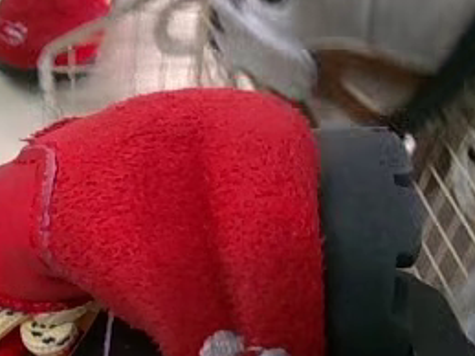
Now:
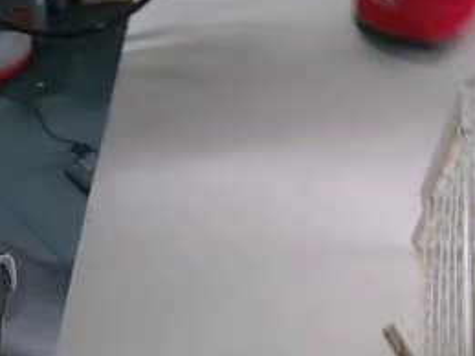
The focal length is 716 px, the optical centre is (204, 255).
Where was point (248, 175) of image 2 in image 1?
out of view
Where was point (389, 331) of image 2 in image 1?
hidden
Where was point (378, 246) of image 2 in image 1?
hidden
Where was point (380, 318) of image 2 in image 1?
hidden
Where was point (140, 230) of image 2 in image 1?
out of view
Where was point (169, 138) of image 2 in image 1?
out of view
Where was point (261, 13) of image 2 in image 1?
out of view
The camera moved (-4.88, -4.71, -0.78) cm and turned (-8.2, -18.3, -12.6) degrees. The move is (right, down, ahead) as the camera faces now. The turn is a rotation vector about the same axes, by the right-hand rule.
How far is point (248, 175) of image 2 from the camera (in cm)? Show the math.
In image 1: out of view, so can't triangulate
Depth by eye ≈ 37.6 cm
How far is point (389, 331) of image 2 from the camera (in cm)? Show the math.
In image 1: hidden, so can't triangulate
Depth by eye ≈ 31.7 cm
